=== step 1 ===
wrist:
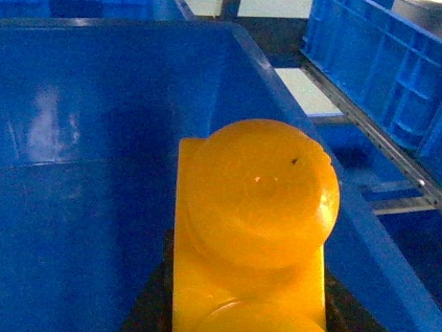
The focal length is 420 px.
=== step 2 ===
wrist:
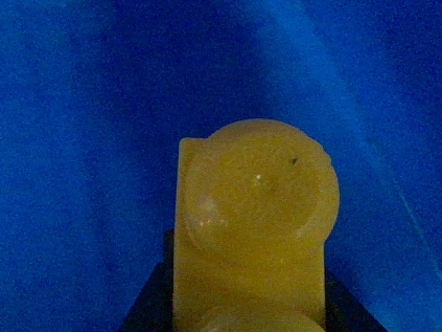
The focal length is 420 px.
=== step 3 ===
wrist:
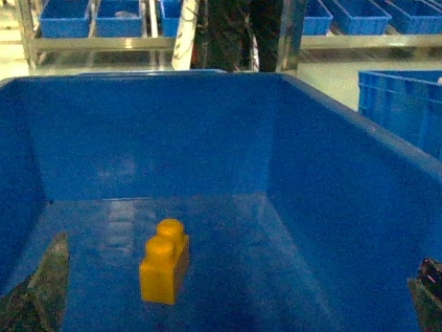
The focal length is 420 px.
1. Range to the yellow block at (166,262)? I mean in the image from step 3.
370 mm.
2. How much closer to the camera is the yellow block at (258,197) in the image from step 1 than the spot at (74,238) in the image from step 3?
418 mm.
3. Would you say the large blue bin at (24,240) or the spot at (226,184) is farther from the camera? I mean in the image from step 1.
The large blue bin at (24,240).
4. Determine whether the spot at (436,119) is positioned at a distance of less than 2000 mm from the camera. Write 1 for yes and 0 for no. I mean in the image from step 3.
1
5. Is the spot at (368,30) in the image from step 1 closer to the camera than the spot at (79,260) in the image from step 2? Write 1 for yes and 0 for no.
0
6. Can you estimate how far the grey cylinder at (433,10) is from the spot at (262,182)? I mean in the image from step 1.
865 mm.
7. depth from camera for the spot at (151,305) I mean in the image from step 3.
386 mm.
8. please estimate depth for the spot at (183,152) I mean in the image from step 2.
83 mm.
